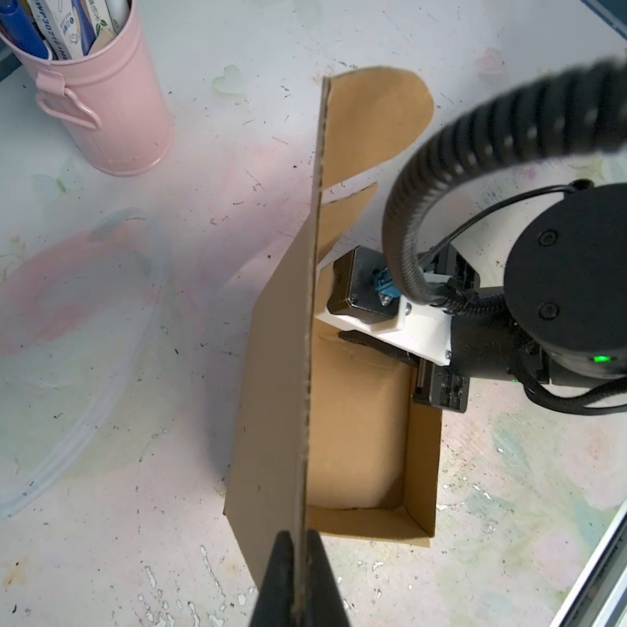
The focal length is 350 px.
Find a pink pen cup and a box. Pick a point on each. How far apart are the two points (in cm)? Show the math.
Pink pen cup: at (101, 92), depth ≈ 25.8 cm
Box: at (337, 445), depth ≈ 32.2 cm
Difference across the image ≈ 31.7 cm
Depth difference = 32.2 - 25.8 = 6.4 cm
Total distance = √(difference across the image² + depth difference²) = √(31.7² + 6.4²) = 32.3 cm
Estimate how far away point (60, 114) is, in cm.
27.5
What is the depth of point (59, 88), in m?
0.244
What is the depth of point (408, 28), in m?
0.405
